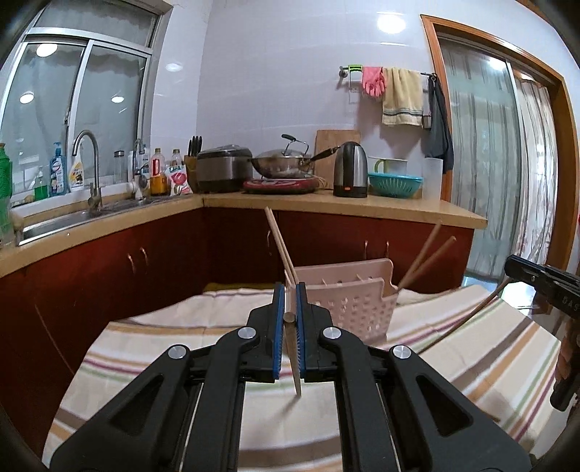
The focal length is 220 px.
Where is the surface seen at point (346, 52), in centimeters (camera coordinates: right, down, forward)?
(34.2, -110.9, 100.1)

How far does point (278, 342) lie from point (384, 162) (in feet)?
3.534

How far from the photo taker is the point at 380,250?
2.345 ft

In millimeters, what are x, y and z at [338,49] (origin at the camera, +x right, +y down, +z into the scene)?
(299, -1142, 1008)

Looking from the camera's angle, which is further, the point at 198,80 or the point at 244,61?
the point at 198,80

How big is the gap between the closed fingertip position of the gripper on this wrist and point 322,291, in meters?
0.163

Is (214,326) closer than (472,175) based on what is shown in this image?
Yes

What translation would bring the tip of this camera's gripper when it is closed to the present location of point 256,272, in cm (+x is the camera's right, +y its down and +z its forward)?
(-14.1, 12.3, 78.3)

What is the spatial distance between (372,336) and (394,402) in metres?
0.332

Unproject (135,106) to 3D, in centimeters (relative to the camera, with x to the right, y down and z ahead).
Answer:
(-106.6, -87.7, 107.5)

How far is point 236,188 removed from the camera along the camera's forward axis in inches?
41.49

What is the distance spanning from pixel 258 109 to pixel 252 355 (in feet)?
4.944

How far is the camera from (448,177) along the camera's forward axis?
985mm

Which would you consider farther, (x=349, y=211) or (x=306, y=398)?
(x=349, y=211)

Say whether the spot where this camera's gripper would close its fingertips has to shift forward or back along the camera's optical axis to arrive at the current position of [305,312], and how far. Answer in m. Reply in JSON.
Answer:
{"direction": "back", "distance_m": 0.039}

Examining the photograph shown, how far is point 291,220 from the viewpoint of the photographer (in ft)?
2.615

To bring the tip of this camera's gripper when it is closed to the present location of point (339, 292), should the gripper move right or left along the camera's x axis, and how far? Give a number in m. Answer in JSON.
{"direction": "right", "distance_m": 0.065}

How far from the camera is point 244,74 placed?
4.094ft

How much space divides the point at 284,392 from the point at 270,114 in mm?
1421

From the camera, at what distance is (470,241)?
1.945 ft

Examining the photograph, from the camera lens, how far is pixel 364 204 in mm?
718

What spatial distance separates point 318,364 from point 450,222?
0.745 meters

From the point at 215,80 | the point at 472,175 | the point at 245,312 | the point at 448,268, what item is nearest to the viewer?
the point at 245,312

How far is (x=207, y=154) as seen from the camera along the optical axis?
3.229 feet

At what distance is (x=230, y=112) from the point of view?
1.359 metres

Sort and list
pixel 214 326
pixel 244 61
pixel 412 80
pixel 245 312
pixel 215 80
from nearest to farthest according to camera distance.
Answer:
1. pixel 214 326
2. pixel 245 312
3. pixel 412 80
4. pixel 244 61
5. pixel 215 80

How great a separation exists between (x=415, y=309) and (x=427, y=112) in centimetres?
107.5
